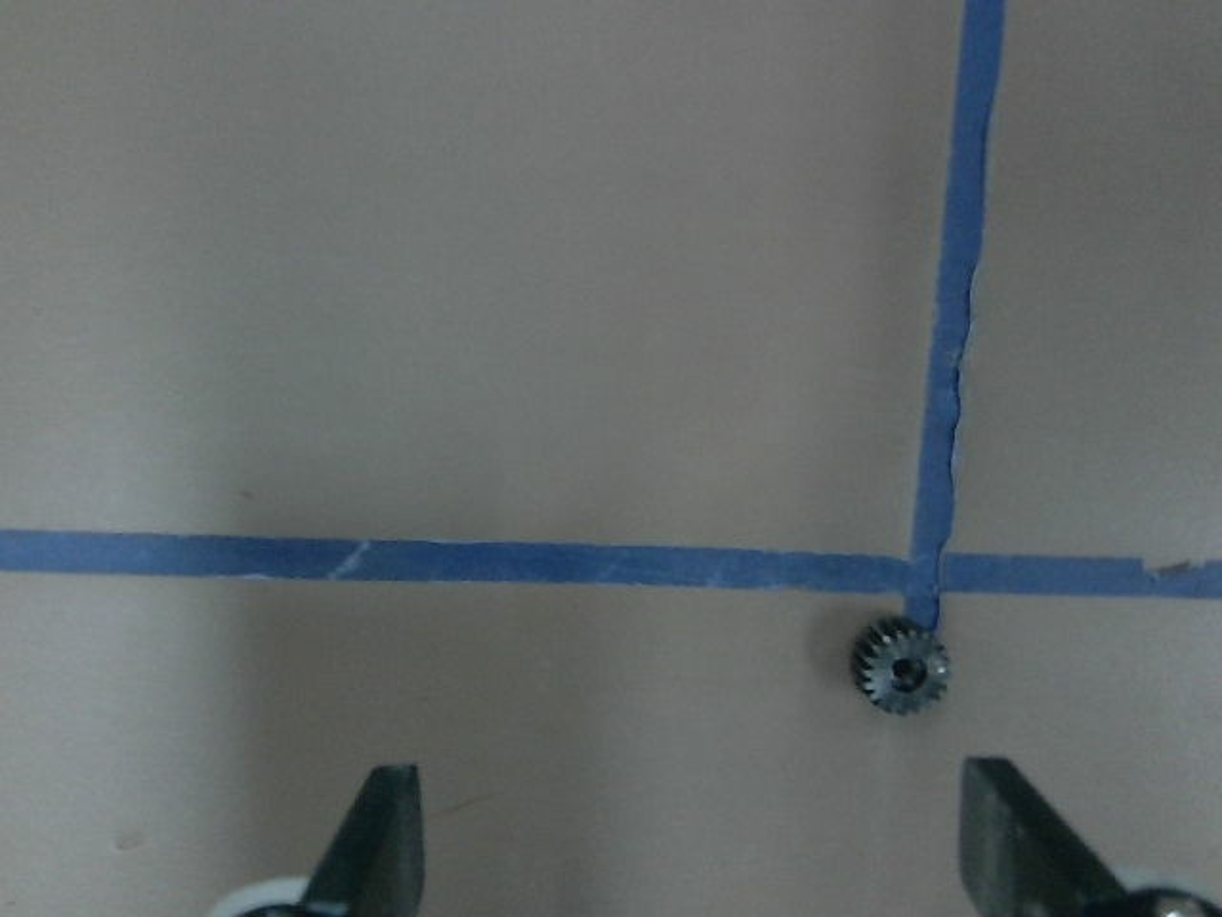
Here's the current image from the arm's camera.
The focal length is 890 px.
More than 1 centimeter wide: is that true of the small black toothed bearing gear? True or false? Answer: True.
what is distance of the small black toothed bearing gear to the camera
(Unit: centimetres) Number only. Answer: 22
